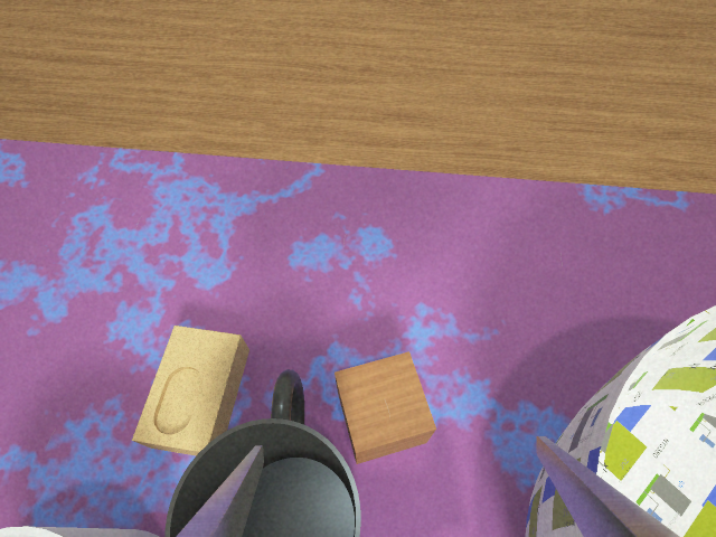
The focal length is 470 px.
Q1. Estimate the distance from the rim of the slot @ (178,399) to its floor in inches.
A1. 0.2

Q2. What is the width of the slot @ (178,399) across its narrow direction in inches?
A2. 0.9

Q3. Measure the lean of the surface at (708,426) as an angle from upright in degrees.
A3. 90

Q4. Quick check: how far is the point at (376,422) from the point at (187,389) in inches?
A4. 4.9

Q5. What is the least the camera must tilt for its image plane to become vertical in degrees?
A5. 61

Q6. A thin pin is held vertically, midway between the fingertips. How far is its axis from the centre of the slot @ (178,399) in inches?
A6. 5.4

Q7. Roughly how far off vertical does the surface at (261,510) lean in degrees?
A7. 90

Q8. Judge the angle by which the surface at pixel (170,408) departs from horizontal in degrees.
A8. 0

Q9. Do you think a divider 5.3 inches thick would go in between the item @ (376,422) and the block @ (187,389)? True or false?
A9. False.

